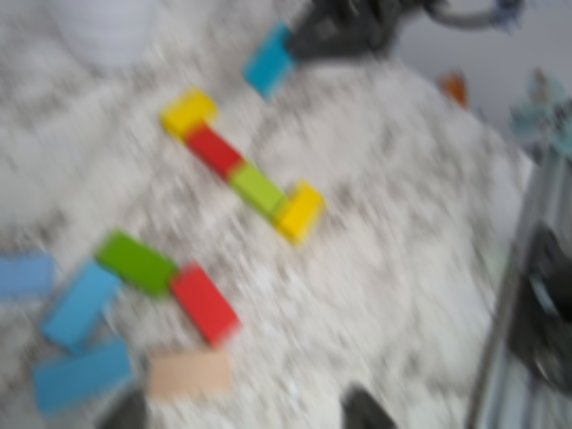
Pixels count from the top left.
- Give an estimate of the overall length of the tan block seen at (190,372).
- It measures roughly 5.9 cm.
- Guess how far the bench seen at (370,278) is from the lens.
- 32.0 cm, roughly.
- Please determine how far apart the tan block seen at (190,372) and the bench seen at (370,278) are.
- Roughly 20.2 cm in a straight line.
